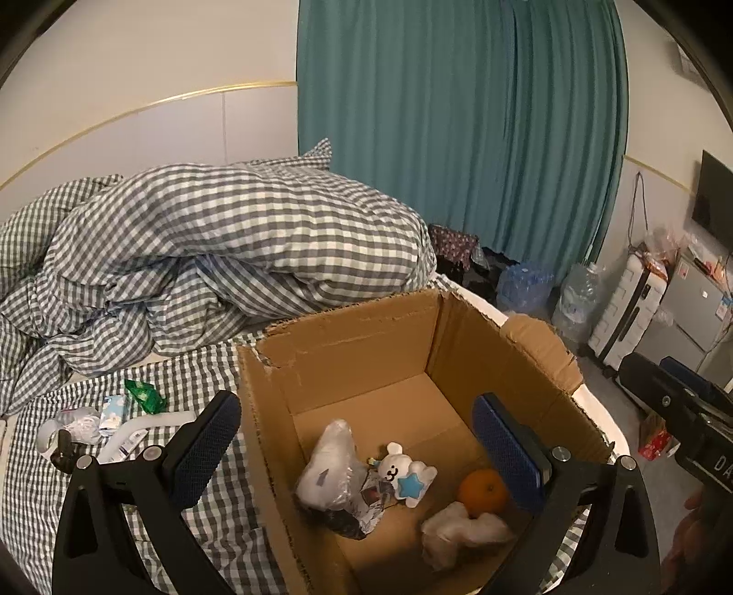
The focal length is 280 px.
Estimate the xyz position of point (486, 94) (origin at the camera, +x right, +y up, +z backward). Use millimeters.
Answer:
(906, 1519, -1364)

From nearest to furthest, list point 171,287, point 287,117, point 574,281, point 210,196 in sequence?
point 210,196, point 171,287, point 287,117, point 574,281

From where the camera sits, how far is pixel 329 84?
40.87 inches

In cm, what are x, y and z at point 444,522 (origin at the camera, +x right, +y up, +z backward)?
(8.6, -20.3, -20.9)

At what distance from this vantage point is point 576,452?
17.8 centimetres

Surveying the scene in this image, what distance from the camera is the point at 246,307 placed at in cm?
39.6

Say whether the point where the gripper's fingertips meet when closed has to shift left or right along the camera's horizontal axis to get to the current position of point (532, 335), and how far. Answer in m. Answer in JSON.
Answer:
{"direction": "right", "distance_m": 0.180}

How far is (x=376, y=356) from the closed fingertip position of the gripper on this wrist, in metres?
0.231

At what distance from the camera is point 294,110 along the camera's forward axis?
3.329ft

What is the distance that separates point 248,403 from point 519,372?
0.258m

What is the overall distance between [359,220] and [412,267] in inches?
3.66

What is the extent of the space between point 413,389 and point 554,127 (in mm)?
2108

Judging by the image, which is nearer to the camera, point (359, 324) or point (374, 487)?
point (374, 487)

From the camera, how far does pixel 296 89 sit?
953mm

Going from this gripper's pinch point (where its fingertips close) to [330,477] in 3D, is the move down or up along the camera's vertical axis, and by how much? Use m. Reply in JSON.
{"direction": "down", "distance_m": 0.082}

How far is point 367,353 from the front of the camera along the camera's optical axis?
349mm

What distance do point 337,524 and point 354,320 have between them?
0.211 meters

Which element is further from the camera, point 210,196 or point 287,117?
point 287,117

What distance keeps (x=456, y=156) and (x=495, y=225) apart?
76.0 cm

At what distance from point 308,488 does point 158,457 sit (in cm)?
14.1

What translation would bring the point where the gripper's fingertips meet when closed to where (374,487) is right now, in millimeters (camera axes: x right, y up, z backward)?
(16, -113, -77)

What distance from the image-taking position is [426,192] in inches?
67.46

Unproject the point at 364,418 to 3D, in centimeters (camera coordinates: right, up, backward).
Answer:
(1.2, -13.8, -35.8)

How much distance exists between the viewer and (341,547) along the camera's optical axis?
21.6 cm

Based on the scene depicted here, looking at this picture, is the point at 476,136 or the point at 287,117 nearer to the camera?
the point at 287,117

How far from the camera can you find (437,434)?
1.096ft

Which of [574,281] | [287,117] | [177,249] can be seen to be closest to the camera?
[177,249]
